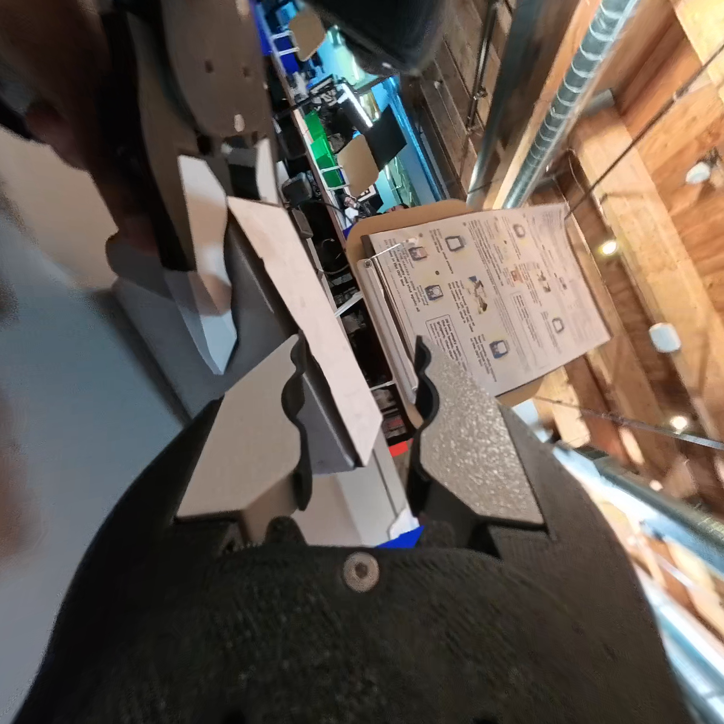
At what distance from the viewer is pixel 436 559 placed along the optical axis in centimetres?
5.2

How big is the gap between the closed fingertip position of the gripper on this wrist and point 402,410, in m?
1.872

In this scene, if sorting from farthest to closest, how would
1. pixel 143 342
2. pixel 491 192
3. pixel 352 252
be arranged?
pixel 491 192, pixel 352 252, pixel 143 342

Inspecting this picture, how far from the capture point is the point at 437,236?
0.468 metres

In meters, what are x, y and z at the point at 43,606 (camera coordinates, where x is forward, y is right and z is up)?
(0.111, -0.117, -0.090)

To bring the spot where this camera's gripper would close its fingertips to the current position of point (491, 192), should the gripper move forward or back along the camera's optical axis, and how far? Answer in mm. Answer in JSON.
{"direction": "forward", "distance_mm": 4421}

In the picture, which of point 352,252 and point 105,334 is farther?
point 352,252

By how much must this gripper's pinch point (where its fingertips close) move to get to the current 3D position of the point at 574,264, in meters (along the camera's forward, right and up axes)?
(0.444, 0.417, 0.178)

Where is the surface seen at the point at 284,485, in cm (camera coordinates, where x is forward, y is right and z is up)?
(6.8, -1.7, -2.8)

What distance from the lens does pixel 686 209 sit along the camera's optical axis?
263.7 centimetres

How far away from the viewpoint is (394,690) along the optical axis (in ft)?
0.127

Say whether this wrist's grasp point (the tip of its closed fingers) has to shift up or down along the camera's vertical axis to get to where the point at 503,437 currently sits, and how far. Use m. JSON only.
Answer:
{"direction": "down", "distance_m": 0.034}

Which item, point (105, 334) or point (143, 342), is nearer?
point (105, 334)

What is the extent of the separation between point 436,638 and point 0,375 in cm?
18.1

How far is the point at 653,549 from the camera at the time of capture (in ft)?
15.126

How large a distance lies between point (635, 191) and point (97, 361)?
414.3cm

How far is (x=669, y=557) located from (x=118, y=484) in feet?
22.624

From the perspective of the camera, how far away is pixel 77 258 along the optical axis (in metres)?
0.175

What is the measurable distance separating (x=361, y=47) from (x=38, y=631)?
23.2 centimetres

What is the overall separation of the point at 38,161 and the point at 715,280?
4095 mm

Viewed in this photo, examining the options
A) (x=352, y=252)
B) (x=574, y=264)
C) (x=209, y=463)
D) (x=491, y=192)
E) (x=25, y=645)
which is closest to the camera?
(x=209, y=463)

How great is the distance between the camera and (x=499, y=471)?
71mm

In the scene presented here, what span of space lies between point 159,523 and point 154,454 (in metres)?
0.140

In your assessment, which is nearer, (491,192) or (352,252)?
(352,252)

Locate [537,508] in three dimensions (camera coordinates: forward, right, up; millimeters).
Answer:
(63, 37, -31)

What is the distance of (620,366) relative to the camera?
3946 mm

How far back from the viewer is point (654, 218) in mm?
2817
